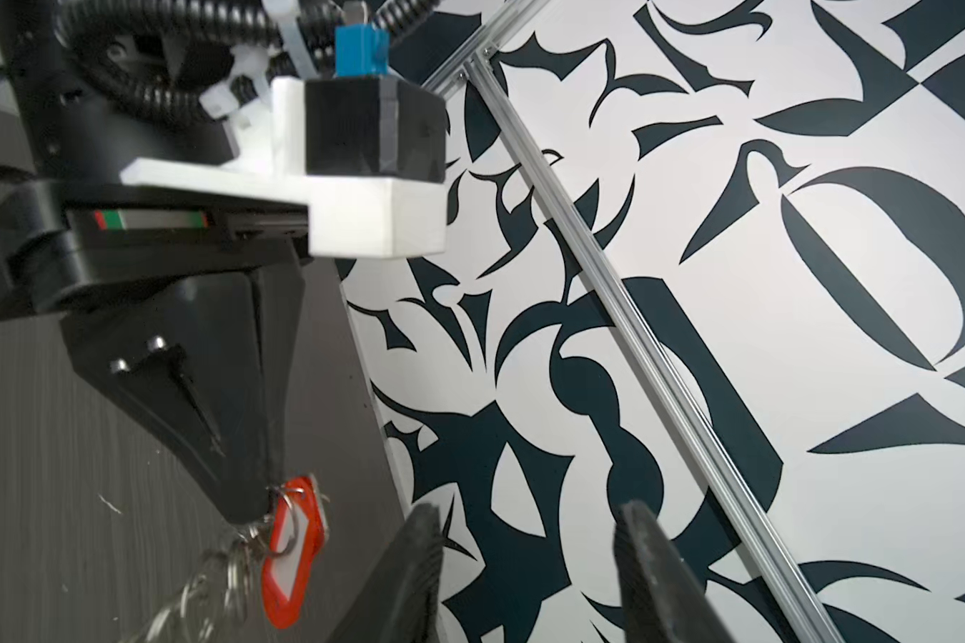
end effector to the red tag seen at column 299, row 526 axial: 0.047 meters
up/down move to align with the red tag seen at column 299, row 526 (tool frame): down: 0.066 meters
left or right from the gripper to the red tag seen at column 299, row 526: left
